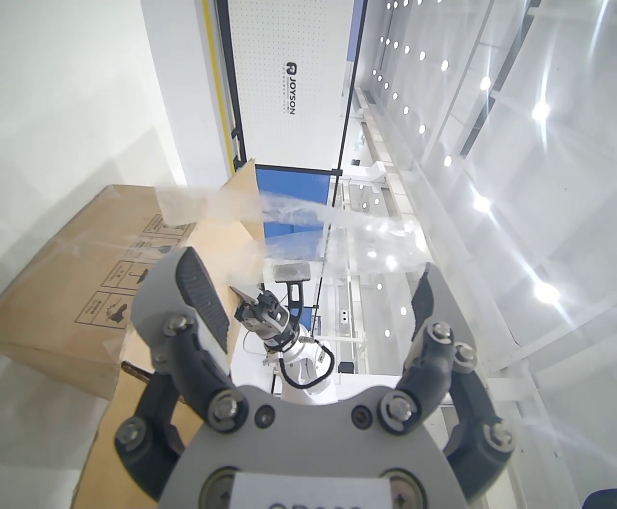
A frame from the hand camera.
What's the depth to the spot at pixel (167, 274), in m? 0.089 meters
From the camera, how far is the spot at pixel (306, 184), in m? 2.648 meters
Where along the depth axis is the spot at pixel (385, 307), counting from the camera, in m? 5.773 meters
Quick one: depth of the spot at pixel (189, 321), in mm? 77 millimeters
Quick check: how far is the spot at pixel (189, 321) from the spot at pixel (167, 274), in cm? 2.4 centimeters
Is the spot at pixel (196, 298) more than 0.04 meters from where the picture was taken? yes
